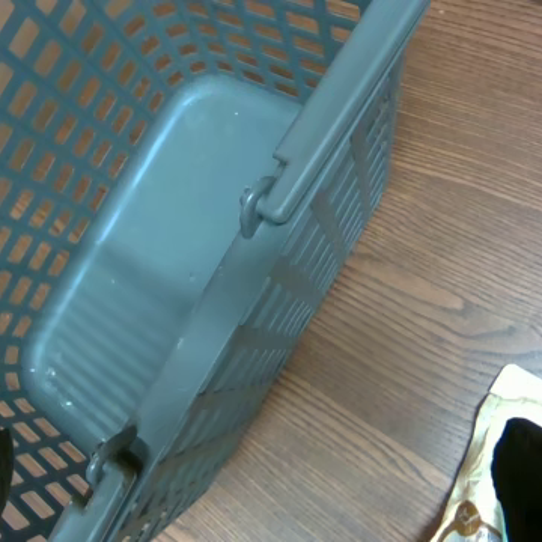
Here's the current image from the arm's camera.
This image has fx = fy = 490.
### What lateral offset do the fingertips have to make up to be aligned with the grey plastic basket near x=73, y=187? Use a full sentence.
I need to move sideways to line up with the grey plastic basket near x=73, y=187, and the move is 15.0 centimeters left.

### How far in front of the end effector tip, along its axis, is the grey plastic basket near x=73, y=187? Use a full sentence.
The along-axis distance from the fingertips to the grey plastic basket near x=73, y=187 works out to 35.6 centimeters.

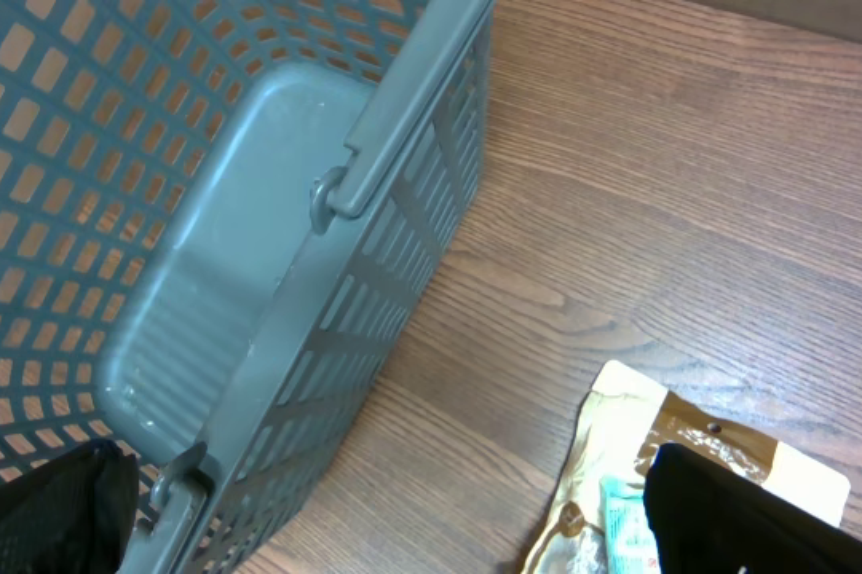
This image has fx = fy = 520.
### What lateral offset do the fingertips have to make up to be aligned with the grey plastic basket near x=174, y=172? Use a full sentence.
I need to move sideways to line up with the grey plastic basket near x=174, y=172, and the move is 17.1 centimeters left.

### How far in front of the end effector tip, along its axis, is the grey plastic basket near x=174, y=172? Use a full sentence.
The along-axis distance from the fingertips to the grey plastic basket near x=174, y=172 works out to 36.6 centimeters.

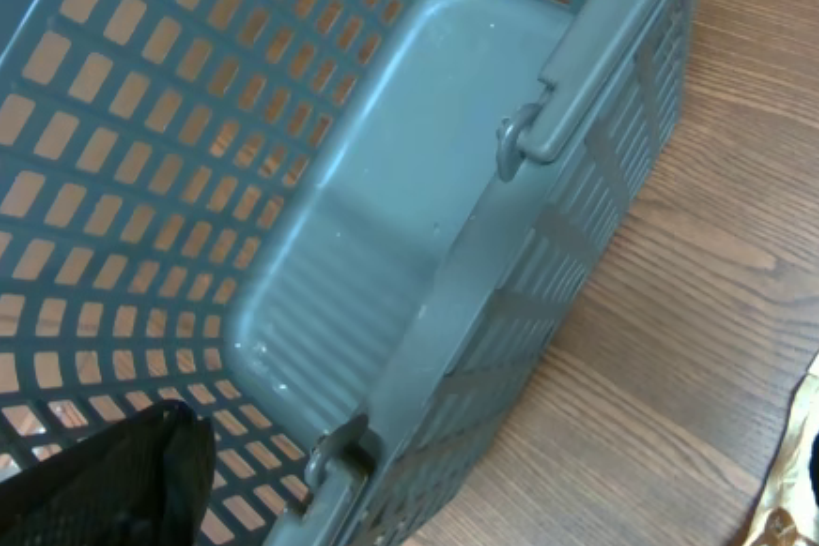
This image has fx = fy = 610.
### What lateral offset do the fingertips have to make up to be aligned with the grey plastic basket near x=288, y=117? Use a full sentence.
I need to move sideways to line up with the grey plastic basket near x=288, y=117, and the move is 15.0 centimeters left.

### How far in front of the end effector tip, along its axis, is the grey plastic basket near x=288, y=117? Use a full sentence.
The along-axis distance from the fingertips to the grey plastic basket near x=288, y=117 works out to 35.6 centimeters.

